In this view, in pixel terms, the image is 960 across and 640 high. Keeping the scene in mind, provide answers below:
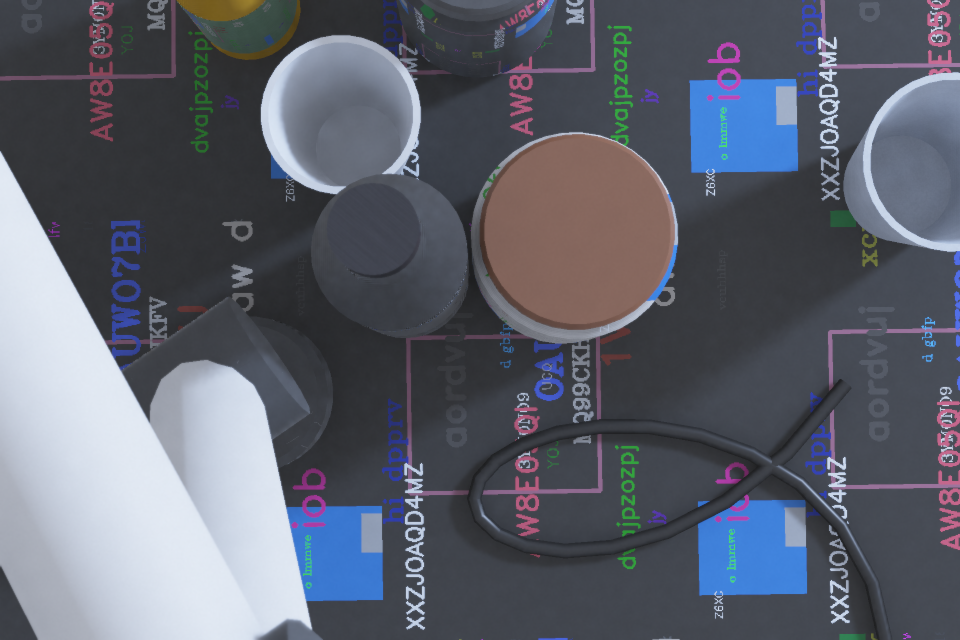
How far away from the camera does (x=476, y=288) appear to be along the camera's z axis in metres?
0.746

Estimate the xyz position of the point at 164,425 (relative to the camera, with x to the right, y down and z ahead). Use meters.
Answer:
(-0.104, 0.035, 0.522)

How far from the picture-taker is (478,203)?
2.124 feet

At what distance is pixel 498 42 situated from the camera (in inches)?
26.40

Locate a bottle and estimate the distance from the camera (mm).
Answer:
(391, 255), 515 mm

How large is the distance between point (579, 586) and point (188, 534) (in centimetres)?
43.3

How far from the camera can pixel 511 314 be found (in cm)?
64.6

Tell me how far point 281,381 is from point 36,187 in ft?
0.757

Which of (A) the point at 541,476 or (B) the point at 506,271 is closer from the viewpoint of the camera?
(B) the point at 506,271

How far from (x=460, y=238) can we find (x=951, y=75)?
0.226 metres

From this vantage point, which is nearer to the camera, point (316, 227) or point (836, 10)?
point (316, 227)

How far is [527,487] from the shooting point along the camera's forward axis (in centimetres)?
74.2

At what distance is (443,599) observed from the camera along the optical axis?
0.740 m

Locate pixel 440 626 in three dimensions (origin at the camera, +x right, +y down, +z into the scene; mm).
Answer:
(-18, 143, 740)

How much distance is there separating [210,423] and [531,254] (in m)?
0.173

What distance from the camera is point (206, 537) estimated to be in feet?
1.099

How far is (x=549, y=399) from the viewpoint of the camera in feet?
2.440

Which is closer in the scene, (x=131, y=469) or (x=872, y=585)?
(x=131, y=469)
